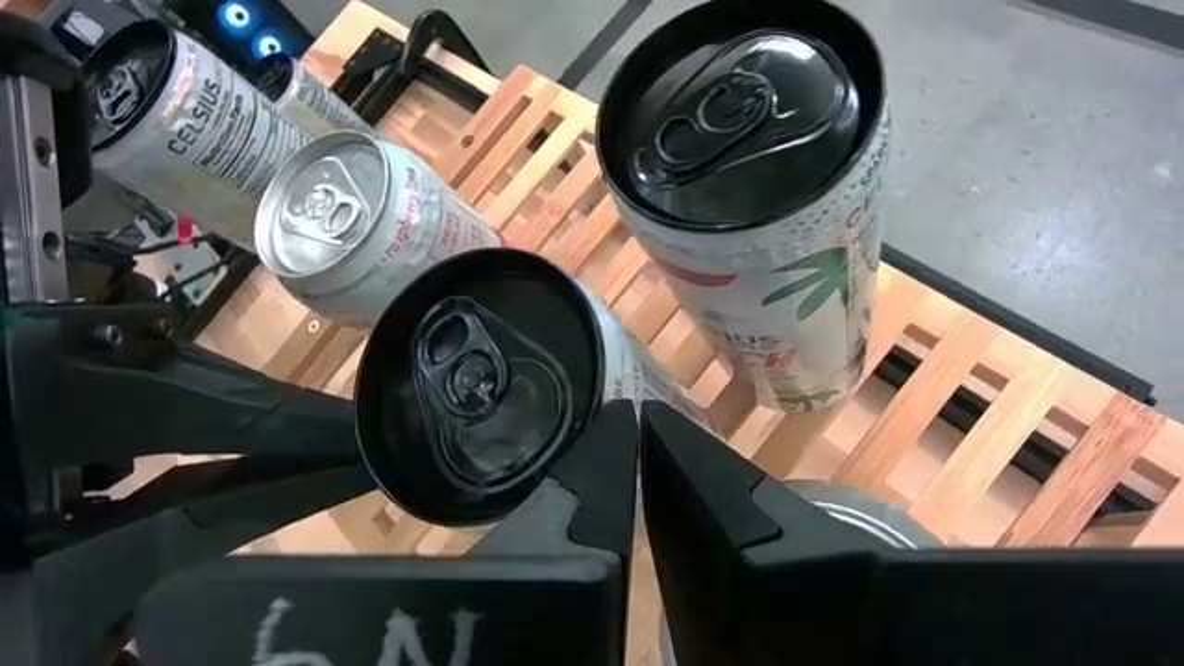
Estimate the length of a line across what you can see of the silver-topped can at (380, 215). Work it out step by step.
Actual size ≈ 6.0 cm
Opposite edges: (298, 297), (428, 168)
Apparent size = √((428 - 298)² + (297 - 168)²) = 183 px
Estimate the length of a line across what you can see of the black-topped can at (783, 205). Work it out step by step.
Actual size ≈ 5.0 cm
Opposite edges: (618, 205), (879, 205)
Apparent size = 879 - 618 = 261 px
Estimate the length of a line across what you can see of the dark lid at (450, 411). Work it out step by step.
Actual size ≈ 5.4 cm
Opposite edges: (385, 490), (563, 274)
Apparent size = √((563 - 385)² + (490 - 274)²) = 280 px
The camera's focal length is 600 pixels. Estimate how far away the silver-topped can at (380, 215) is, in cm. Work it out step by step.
Distance from the camera = focal length × actual size / apparent size = 600 × 6.0 / 183 = 19.7 cm
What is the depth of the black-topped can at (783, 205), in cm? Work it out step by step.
Distance from the camera = focal length × actual size / apparent size = 600 × 5.0 / 261 = 11.5 cm
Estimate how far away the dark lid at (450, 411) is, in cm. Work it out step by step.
Distance from the camera = focal length × actual size / apparent size = 600 × 5.4 / 280 = 11.6 cm
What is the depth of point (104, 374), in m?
0.119
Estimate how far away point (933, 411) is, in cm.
22.2
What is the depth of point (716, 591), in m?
0.064
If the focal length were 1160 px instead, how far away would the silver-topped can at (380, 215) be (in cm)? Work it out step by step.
Distance from the camera = focal length × actual size / apparent size = 1160 × 6.0 / 183 = 38.0 cm
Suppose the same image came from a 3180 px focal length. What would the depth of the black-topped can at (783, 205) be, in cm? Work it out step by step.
Distance from the camera = focal length × actual size / apparent size = 3180 × 5.0 / 261 = 60.9 cm
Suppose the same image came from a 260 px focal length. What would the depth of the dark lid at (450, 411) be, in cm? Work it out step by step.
Distance from the camera = focal length × actual size / apparent size = 260 × 5.4 / 280 = 5.0 cm
